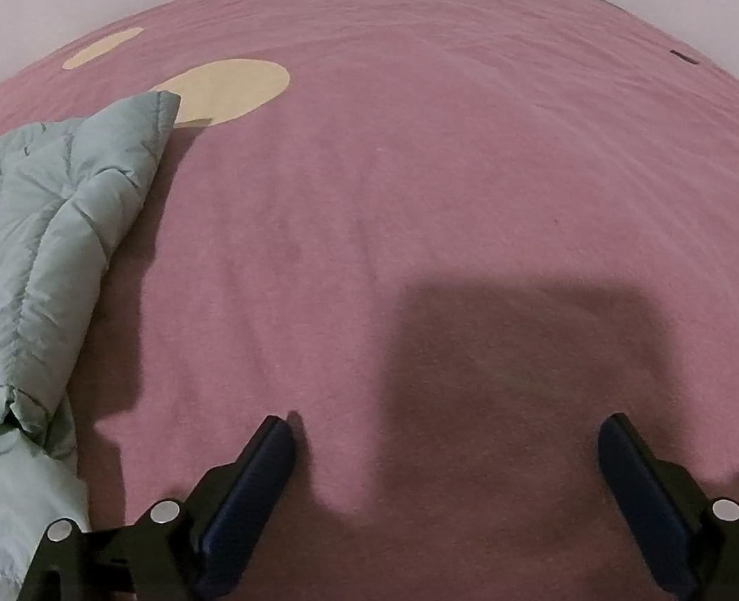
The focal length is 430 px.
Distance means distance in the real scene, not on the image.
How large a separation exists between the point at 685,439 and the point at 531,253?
8.4 centimetres

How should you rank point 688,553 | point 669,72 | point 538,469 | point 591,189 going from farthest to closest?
1. point 669,72
2. point 591,189
3. point 538,469
4. point 688,553

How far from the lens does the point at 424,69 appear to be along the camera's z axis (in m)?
0.239

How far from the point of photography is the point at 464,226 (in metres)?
0.151

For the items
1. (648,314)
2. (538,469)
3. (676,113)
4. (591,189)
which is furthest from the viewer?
(676,113)

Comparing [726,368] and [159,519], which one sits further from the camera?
[726,368]

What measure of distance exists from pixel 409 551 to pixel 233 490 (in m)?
0.044

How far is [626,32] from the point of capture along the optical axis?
365mm

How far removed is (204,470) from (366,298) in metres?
0.071

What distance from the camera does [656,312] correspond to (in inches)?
4.89

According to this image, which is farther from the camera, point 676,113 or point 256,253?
point 676,113

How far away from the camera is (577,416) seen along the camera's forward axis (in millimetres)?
105

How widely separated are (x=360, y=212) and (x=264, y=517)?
4.35 inches

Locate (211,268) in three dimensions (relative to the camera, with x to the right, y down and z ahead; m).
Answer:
(-0.057, -0.011, 0.144)

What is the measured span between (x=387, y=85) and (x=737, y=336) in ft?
0.722

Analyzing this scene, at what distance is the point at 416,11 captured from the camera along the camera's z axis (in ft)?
1.077

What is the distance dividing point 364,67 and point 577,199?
0.162m

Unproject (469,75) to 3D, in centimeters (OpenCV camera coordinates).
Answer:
(5.7, -14.3, 23.4)

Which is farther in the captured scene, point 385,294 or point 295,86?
point 295,86

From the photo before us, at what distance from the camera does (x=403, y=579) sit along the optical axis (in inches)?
3.30

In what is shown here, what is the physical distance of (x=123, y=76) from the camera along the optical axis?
276 millimetres

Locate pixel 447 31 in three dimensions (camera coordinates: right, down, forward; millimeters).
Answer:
(54, -219, 290)

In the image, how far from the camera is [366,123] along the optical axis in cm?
19.7
